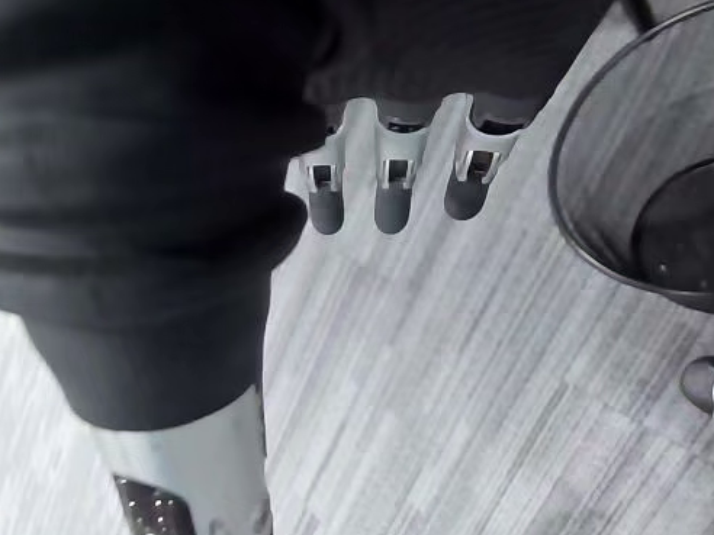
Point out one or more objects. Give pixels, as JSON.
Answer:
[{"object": "mesh bin", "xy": [674, 196]}]

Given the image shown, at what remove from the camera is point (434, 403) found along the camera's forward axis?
68.5cm

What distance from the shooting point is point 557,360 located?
0.589 metres

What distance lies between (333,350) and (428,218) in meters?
0.314

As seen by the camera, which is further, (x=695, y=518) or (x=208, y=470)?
(x=695, y=518)

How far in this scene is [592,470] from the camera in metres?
0.534

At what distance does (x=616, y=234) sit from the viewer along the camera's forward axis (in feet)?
1.759

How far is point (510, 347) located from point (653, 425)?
0.615ft

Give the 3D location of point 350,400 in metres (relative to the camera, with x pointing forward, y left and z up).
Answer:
(0.800, 0.013, -0.250)

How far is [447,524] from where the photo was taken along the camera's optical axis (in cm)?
62.4

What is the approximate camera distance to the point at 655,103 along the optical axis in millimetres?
522

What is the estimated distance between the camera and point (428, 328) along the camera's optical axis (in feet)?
2.377

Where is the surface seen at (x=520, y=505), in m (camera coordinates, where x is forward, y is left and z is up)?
(0.571, -0.218, -0.319)

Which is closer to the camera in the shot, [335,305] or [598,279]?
[598,279]

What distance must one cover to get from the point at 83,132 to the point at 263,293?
2.8 centimetres

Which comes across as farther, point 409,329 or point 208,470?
point 409,329

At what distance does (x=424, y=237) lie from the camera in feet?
2.549

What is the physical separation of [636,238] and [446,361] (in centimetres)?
30.2
